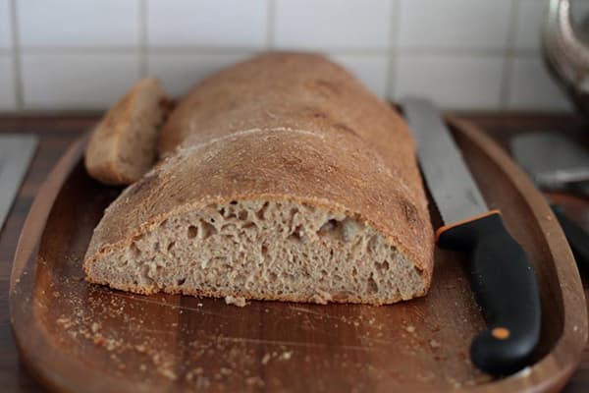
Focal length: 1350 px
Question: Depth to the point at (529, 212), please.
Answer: 71.5 centimetres

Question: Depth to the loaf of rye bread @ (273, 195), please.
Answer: 62.8 centimetres

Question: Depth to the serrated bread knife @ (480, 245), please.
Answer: 65.7 centimetres

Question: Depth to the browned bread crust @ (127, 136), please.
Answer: 74.3 centimetres

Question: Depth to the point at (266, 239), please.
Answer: 64.2 centimetres

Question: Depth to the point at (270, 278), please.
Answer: 65.0 centimetres

